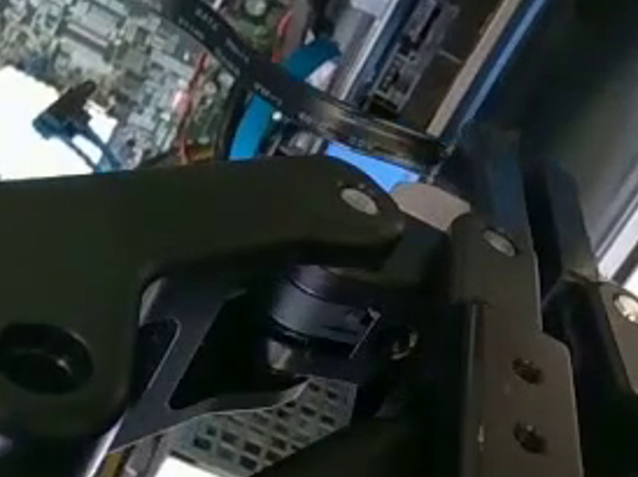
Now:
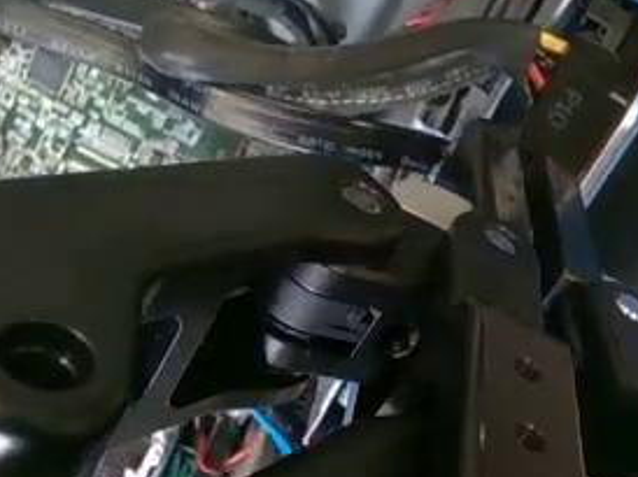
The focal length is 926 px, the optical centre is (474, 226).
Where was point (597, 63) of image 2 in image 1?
out of view
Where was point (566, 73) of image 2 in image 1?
out of view
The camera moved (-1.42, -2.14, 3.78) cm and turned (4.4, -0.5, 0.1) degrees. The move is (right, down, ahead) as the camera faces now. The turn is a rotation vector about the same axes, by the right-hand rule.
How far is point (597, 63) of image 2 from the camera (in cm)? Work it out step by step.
Same point in image 1: out of view, so can't triangulate
Estimated depth ≈ 16.1 cm
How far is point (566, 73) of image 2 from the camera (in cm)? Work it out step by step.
Same point in image 1: out of view, so can't triangulate
Estimated depth ≈ 16.2 cm
